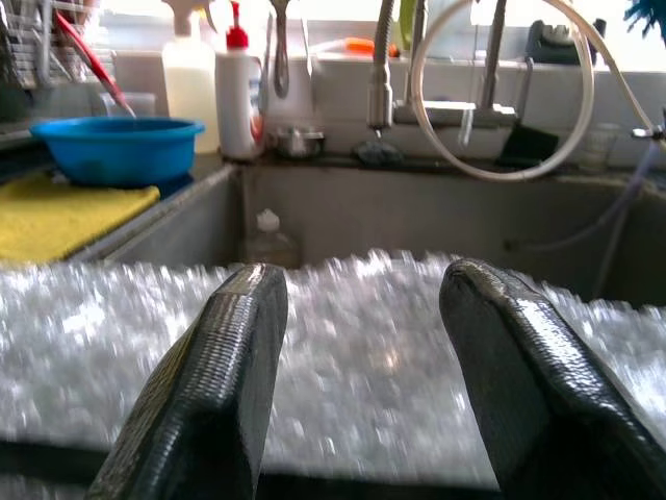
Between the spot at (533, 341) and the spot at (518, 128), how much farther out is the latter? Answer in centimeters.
52.7 centimetres
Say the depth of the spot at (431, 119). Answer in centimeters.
55.5 centimetres
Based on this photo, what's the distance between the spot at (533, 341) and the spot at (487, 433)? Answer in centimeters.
2.8 centimetres
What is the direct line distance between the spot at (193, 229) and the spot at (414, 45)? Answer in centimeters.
36.0 centimetres
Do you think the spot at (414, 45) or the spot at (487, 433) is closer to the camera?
The spot at (487, 433)
